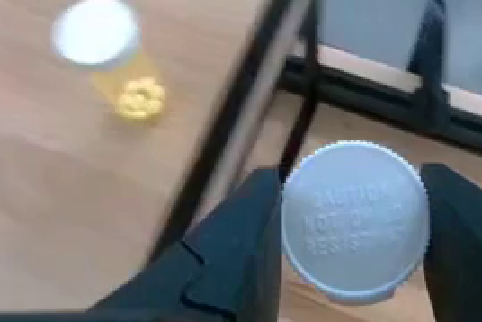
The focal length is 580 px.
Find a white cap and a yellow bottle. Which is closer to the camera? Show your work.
White cap: at (355, 207), depth ≈ 10.0 cm
Yellow bottle: at (96, 35), depth ≈ 19.6 cm
Compare the depths: 10.0 < 19.6
Closer to the camera: white cap
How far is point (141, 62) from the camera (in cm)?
23.2
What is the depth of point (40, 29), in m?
0.270
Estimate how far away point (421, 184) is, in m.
0.098
